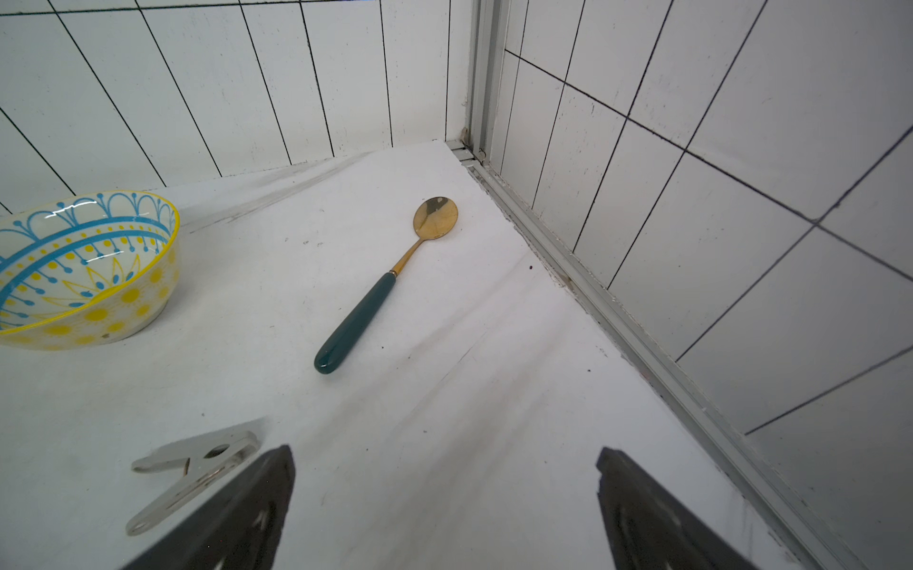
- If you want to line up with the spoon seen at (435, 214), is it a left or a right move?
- left
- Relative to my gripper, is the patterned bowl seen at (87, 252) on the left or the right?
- left
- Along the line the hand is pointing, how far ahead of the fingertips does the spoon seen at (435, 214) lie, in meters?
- 0.228 m
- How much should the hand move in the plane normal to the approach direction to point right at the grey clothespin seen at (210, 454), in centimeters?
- 12.7 cm left / 6.4 cm down
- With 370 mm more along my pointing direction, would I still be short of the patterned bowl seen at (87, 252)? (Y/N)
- N
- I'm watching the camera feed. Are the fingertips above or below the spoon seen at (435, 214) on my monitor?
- below
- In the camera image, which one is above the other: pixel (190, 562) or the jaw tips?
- the jaw tips
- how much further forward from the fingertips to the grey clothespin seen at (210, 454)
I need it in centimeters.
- 5.1 cm
